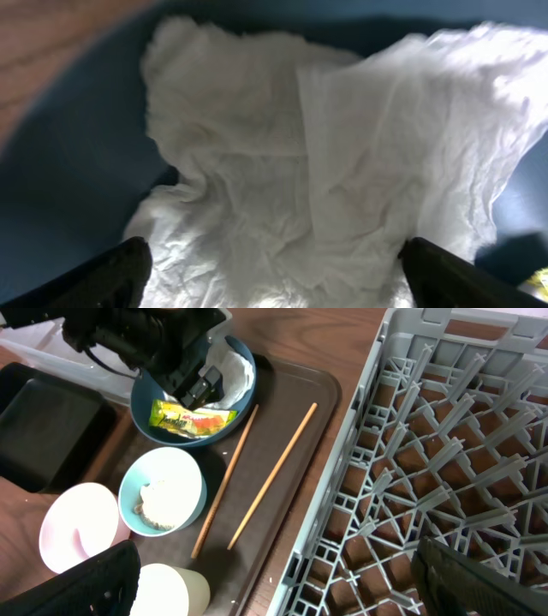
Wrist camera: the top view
For the jaws to point directly at the crumpled white napkin at 325,154, the camera frame direction is up.
Moving straight along its axis, the tool tip reaches the level of the dark blue dish at 60,179 after 3.1 centimetres.
Lining the jaws up with the dark blue dish at 60,179 requires a translation of 9.2 centimetres left and 1.0 centimetres up.
The along-axis distance from the fingertips to the crumpled white napkin at 325,154 works out to 1.7 centimetres.
